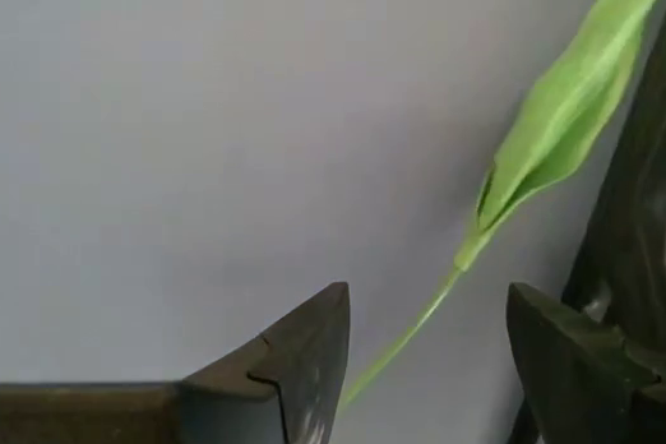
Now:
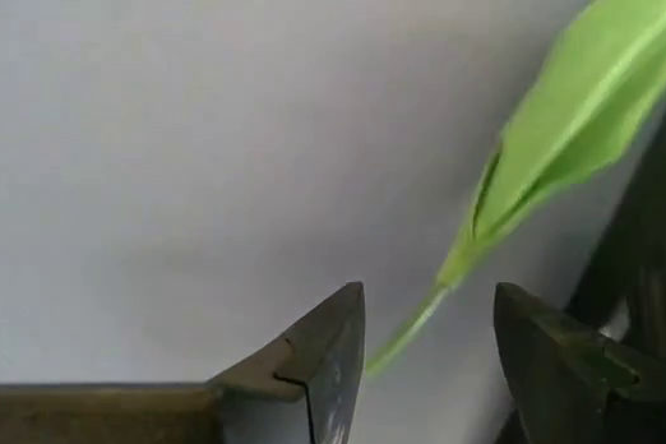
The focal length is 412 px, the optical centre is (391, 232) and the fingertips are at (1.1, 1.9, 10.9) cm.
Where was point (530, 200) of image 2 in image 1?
[518, 201]
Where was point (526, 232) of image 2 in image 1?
[523, 238]
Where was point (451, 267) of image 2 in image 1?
[462, 252]
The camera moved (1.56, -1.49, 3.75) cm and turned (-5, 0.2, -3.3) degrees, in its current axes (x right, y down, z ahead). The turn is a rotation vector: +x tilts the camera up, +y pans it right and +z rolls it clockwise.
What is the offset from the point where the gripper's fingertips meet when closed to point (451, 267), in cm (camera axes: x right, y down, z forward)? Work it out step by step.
Same point in image 1: (462, 252)
Lens distortion: small
Without the rotation = (462, 252) rotated by (5, -0.2, 3.3) degrees = (460, 220)
Disparity in y = 220 − 267 = -47 px
Pixels from centre = 220 − 232 = -12 px
Depth = (focal length × move down − pixels from centre × move ahead) / disparity = (412 × (-1.49) − (-12) × 3.75) / (-47) = (-613.88 − (-45)) / (-47) = -568.88 / (-47) = 12.1 cm
Right of the camera = (x − centre x) × depth / focal length = (451 − 391) × 12.1 / 412 = 1.8 cm
Down from the camera = (y − centre y) × depth / focal length = (267 − 232) × 12.1 / 412 = 1.0 cm
Offset = (right, down, depth) − fingertips = (1.8, 1.0, 12.1) − (1.1, 1.9, 10.9) = (0.7, -0.9, 1.2) cm
Would closing now pinch that exact spot? maybe
